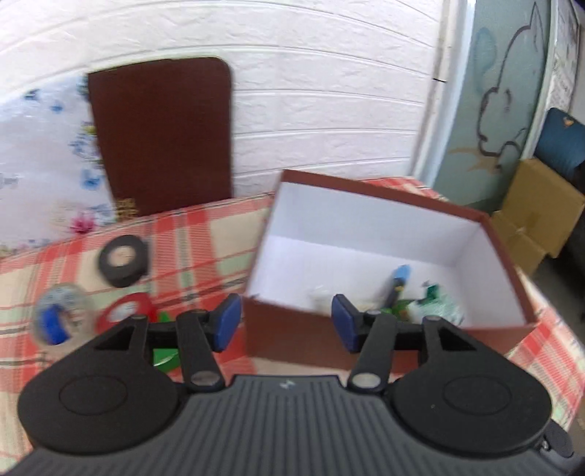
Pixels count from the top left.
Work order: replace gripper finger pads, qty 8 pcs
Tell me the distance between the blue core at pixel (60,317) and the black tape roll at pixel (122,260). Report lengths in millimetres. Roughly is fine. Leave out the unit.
119
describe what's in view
A black gripper over a table with a red checked cloth, an open box with a white interior holding a few small items, some rolls that look like tape to the left, and a white brick wall behind.
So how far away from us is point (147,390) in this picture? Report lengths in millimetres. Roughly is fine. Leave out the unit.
52
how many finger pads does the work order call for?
It calls for 8 pcs.
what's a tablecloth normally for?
covering and protecting a table
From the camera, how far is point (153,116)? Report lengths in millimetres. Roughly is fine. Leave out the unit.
326
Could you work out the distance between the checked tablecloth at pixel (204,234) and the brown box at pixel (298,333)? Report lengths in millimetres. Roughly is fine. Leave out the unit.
225
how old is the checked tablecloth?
Can't tell its age from a photo.
